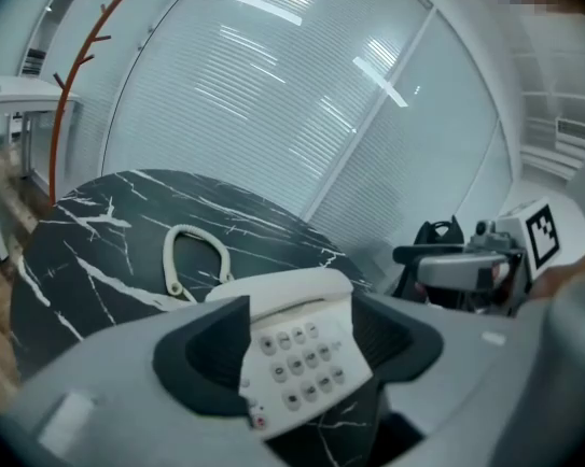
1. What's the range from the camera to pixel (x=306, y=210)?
79.5cm
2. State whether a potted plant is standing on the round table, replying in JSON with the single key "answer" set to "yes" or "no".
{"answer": "no"}
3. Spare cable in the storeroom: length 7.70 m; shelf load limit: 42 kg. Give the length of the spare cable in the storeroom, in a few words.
7.70 m
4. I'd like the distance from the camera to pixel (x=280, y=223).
56.0cm
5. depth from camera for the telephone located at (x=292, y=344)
16.4cm
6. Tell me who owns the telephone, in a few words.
Can't tell from the photo.
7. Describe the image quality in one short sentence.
The image is somewhat soft, with strong wide-angle distortion and a cool tint.
